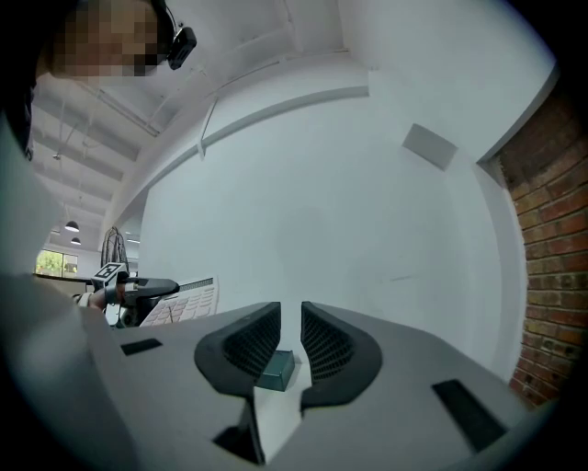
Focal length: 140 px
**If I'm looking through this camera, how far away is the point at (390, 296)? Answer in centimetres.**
43.9

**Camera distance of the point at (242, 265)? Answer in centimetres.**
62.7

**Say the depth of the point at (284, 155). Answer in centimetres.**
69.5

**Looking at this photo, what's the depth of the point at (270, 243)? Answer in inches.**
24.0

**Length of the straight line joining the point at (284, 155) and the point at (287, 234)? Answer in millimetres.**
435

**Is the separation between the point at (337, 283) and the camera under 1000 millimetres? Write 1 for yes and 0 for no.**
1

